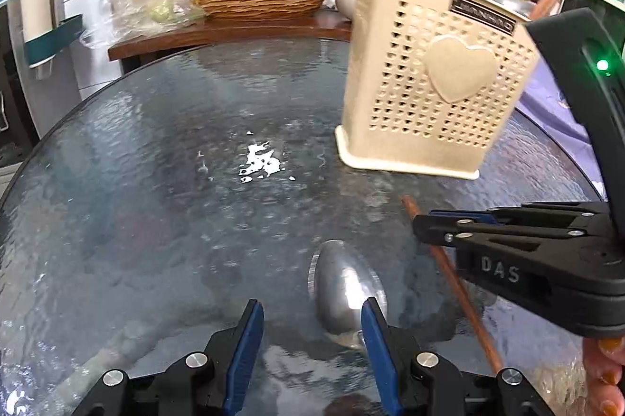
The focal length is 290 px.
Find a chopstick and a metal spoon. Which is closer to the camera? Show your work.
Chopstick: at (442, 261), depth ≈ 17.9 cm
Metal spoon: at (342, 280), depth ≈ 13.9 cm
Comparison: 13.9 < 17.9
Answer: metal spoon
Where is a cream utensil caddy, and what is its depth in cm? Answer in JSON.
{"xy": [442, 63], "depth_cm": 15.4}
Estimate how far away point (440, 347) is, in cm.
14.1
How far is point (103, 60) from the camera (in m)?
0.550
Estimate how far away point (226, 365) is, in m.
0.079
